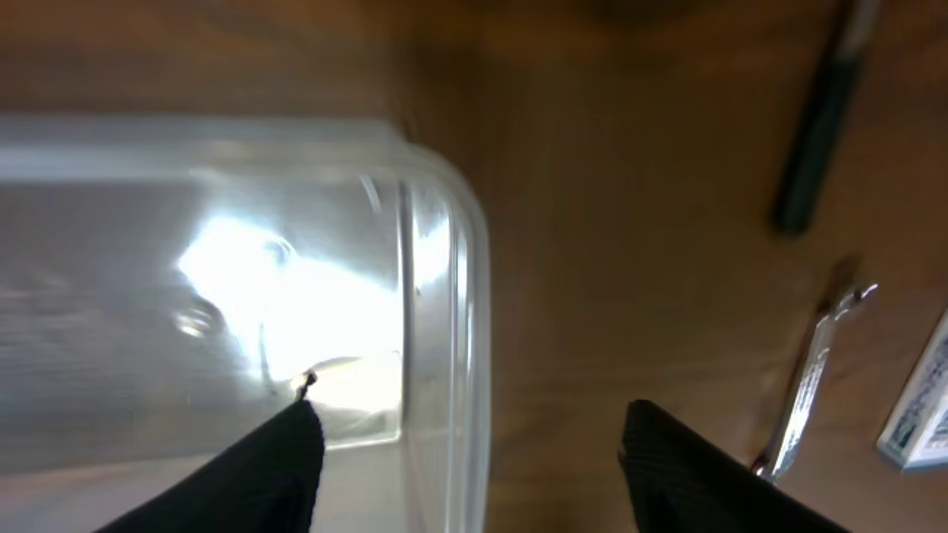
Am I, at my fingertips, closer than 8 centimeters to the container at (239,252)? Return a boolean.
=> false
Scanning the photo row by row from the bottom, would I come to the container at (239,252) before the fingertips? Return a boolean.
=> false
